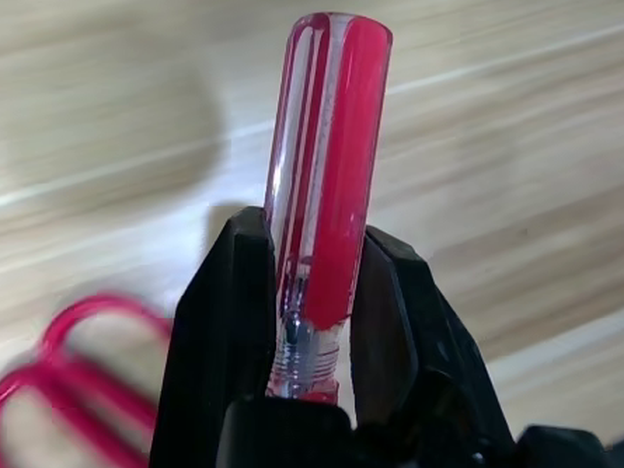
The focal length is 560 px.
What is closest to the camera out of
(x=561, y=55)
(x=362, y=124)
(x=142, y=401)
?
(x=362, y=124)

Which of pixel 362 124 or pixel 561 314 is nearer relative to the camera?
pixel 362 124

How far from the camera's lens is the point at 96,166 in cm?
23.8

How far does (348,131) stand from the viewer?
0.359 feet

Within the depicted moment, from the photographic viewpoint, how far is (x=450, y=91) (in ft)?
0.882

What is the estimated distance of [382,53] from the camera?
0.111m

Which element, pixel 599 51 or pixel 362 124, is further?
pixel 599 51

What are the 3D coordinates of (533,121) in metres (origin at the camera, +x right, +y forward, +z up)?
(0.107, 0.273, 0.055)

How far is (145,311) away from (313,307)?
13.9 cm

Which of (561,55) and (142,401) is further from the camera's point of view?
(561,55)

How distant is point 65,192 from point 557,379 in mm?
232

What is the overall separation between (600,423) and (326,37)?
0.227 metres

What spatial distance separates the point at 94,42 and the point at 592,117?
24.3 cm

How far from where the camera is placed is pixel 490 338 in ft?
0.826

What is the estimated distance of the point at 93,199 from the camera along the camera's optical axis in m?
0.236

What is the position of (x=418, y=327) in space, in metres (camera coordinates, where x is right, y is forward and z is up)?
(0.017, 0.092, -0.015)

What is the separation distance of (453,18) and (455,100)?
0.044 metres

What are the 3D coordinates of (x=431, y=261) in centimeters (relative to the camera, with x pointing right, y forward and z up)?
(5.3, 25.3, -1.2)

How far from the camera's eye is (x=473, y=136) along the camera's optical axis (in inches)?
10.50

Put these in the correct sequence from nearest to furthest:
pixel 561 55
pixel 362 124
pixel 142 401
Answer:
pixel 362 124, pixel 142 401, pixel 561 55

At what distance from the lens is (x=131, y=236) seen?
23.5cm

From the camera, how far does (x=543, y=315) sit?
25.7 centimetres

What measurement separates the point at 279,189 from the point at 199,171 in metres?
0.138
